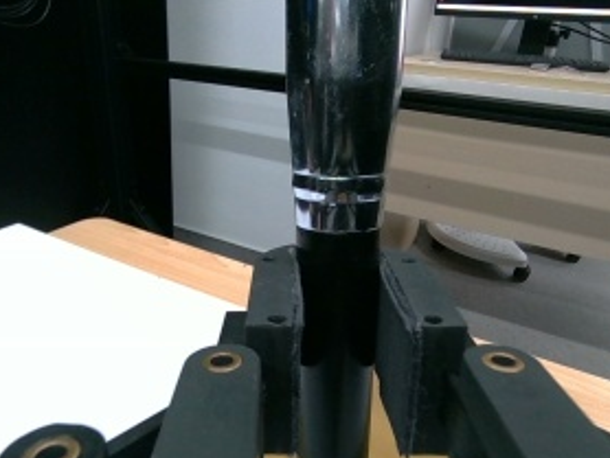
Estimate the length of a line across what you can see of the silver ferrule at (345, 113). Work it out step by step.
Actual size ≈ 1.8 cm
Opposite edges: (290, 113), (393, 113)
Size in pixels = 393 - 290 = 103 px
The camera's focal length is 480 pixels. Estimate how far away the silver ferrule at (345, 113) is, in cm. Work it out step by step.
Depth = focal length * actual size / size in pixels = 480 * 1.8 / 103 = 8.4 cm
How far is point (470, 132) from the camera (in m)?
1.211
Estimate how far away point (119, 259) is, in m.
0.490
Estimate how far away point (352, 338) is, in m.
0.090
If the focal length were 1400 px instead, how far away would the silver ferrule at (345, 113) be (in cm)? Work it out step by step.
Depth = focal length * actual size / size in pixels = 1400 * 1.8 / 103 = 24.5 cm
